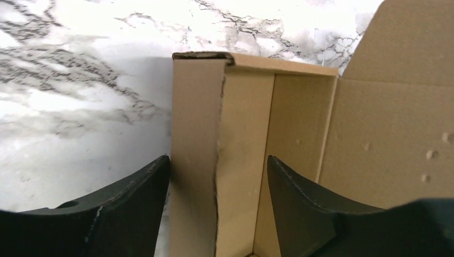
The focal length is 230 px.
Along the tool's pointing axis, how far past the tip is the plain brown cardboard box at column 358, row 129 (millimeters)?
Still 11 mm.
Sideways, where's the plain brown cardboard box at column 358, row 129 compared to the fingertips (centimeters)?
8.8 cm right, approximately.
